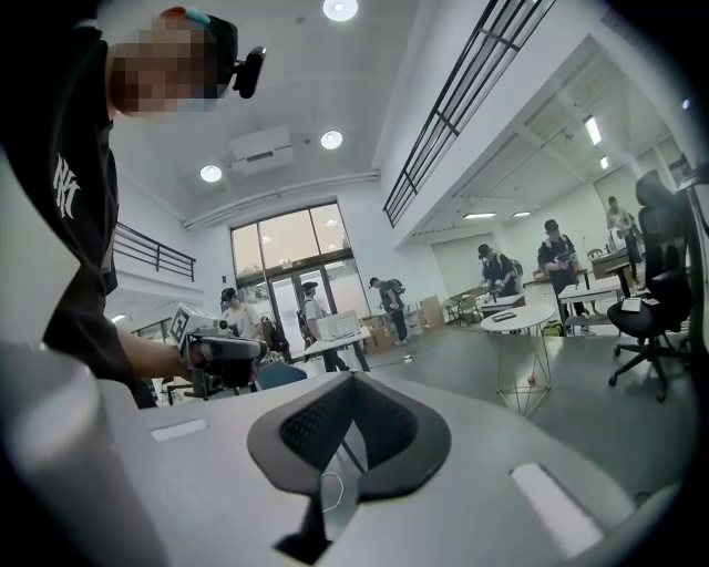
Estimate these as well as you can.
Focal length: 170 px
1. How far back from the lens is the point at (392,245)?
Approx. 470.2 cm
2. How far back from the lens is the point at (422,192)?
Approx. 282.8 cm
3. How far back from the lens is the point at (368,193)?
Approx. 488.7 cm
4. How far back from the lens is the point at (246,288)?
Approx. 423.8 cm
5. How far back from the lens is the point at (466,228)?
Approx. 521.9 cm
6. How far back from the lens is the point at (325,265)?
Approx. 467.2 cm
